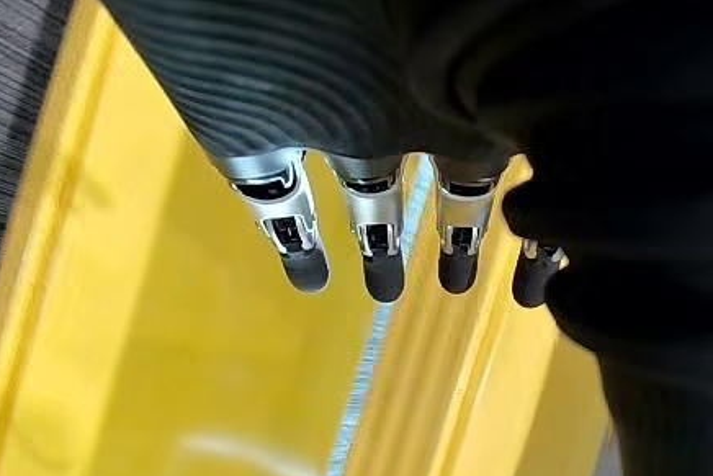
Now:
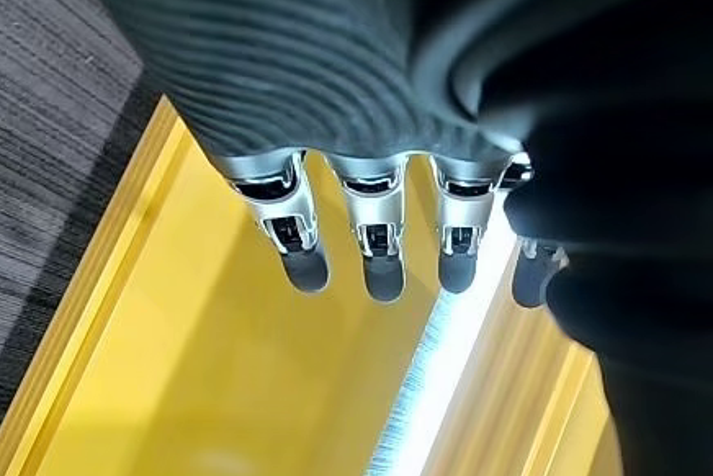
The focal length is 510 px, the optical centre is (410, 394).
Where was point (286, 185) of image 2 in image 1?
on the gripper
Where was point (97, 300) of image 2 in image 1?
[50, 208]
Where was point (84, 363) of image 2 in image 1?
[49, 277]
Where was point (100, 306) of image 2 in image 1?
[55, 215]
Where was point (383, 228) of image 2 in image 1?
on the gripper
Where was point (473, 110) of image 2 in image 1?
on the gripper
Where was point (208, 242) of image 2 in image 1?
[159, 141]
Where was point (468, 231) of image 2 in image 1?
on the gripper
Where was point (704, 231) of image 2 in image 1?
on the gripper
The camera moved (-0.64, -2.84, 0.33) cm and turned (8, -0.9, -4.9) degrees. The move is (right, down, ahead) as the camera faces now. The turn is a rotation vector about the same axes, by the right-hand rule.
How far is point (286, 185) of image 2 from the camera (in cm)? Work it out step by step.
In image 1: it moves with the camera, so can't triangulate
Depth by eye ≈ 12.1 cm
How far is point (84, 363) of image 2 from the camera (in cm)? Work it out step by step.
In image 1: (49, 277)
Lens distortion: small
Without the rotation = (49, 277) rotated by (-8, 0.9, 4.9) degrees = (78, 322)
Shift in y = 322 - 363 = -41 px
Pixels from centre = 322 - 394 = -72 px
Depth = (focal length * move down - pixels from centre * move ahead) / shift = (510 * (-2.84) - (-72) * 0.33) / (-41) = (-1448.4 - (-23.76)) / (-41) = -1424.64 / (-41) = 34.7 cm
